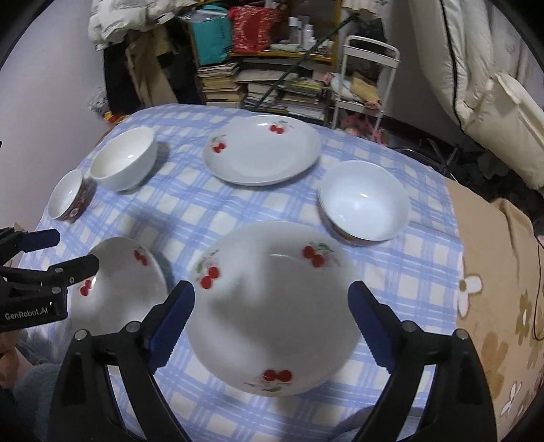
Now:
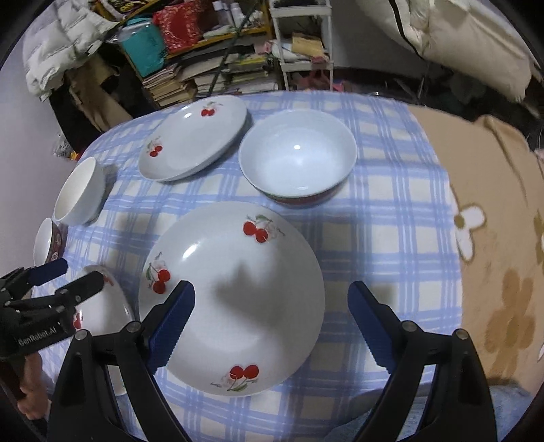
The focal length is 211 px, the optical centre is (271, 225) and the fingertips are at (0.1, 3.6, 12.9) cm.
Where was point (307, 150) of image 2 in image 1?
[370, 200]
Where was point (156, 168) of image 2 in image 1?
[219, 165]
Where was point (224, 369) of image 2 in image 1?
[257, 371]
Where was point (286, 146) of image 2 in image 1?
[355, 191]
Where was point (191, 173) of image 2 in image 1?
[260, 184]
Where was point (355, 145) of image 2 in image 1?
[409, 208]
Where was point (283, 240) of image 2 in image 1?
[338, 270]
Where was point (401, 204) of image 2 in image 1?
[425, 262]
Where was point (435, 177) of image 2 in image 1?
[453, 247]
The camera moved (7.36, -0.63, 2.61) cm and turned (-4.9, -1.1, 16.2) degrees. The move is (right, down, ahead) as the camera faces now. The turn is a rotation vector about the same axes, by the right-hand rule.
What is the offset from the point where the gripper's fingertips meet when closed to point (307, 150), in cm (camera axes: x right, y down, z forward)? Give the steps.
In image 1: (370, 200)
Lens distortion: too large to triangulate
Estimated depth ≈ 23.4 cm
Right of the camera ≈ 4.2 cm
Down from the camera ≈ -8.9 cm
Offset = (right, down, depth) − fingertips = (4.2, -8.9, 23.4) − (0.1, 3.6, 12.9) = (4.1, -12.5, 10.5) cm
Between the fingers? no
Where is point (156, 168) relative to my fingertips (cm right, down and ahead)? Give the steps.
In image 1: (219, 165)
Lens distortion: too large to triangulate
Estimated depth ≈ 28.3 cm
Right of the camera ≈ -17.8 cm
Down from the camera ≈ -8.9 cm
Offset = (right, down, depth) − fingertips = (-17.8, -8.9, 28.3) − (0.1, 3.6, 12.9) = (-17.9, -12.5, 15.4) cm
Between the fingers? no
